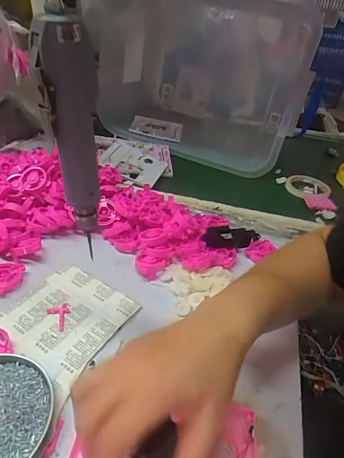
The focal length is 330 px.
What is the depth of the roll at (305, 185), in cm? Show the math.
Edge pixels: (284, 186), (329, 186)
Physical size ≈ 10.4 cm
Apparent size = 329 − 284 = 45 px
Depth = focal length × physical size ÷ apparent size = 330 × 10.4 ÷ 45 = 76.3 cm
